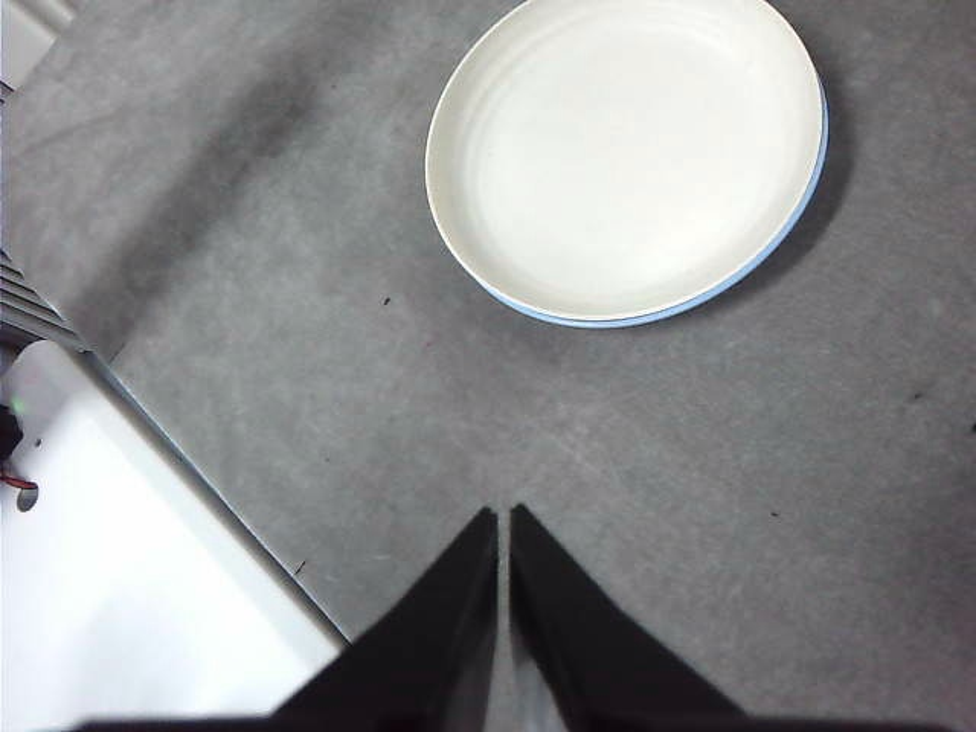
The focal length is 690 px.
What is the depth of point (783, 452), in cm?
30.7
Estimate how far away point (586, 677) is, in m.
0.072
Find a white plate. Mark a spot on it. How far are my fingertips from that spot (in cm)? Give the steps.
Where the fingertips would meet: at (505, 529), depth ≈ 12.3 cm
White plate: at (626, 148), depth ≈ 37.9 cm
Forward = object depth − fingertip depth = 37.9 − 12.3 = 25.6 cm
Right of the fingertips ≈ 6.8 cm
Down from the fingertips ≈ -14.8 cm
Straight-line distance = √(forward² + right² + down²) = √(25.6² + 6.8² + (-14.8)²) = 30.3 cm
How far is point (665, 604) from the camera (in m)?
0.305
